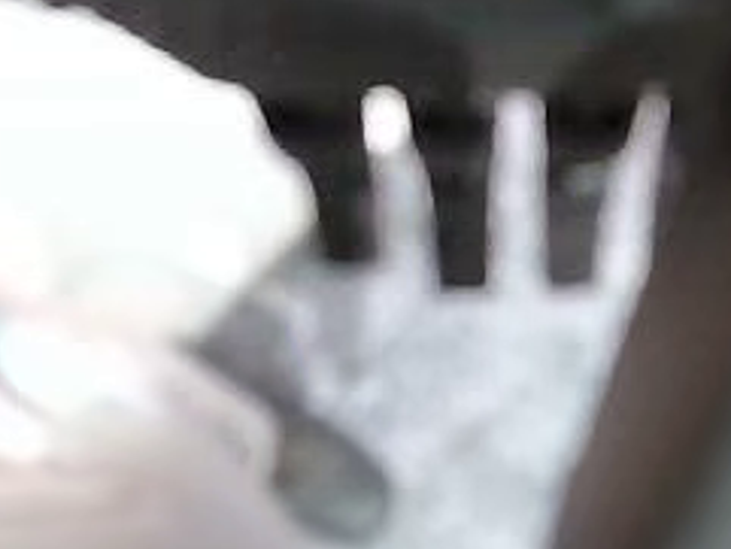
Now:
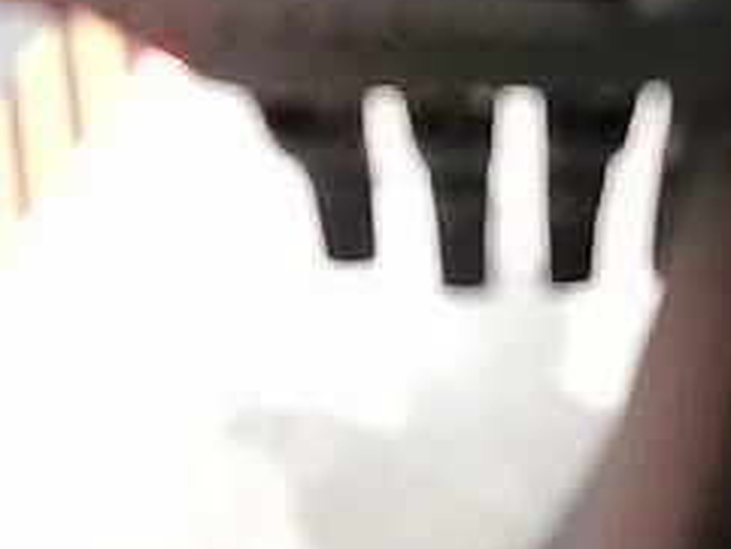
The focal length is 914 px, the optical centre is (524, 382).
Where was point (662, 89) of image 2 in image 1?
on the gripper
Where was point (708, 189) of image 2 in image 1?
on the gripper
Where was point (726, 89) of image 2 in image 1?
on the gripper
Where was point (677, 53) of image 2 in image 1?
on the gripper
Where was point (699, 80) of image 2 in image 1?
on the gripper
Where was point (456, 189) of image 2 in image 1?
on the gripper
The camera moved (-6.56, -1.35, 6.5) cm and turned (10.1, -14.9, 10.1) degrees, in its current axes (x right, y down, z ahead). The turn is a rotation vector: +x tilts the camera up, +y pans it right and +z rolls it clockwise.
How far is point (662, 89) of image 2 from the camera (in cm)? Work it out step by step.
In image 1: it moves with the camera, so can't triangulate
Estimated depth ≈ 6.8 cm
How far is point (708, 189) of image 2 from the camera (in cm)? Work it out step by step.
In image 1: it moves with the camera, so can't triangulate
Estimated depth ≈ 6.7 cm
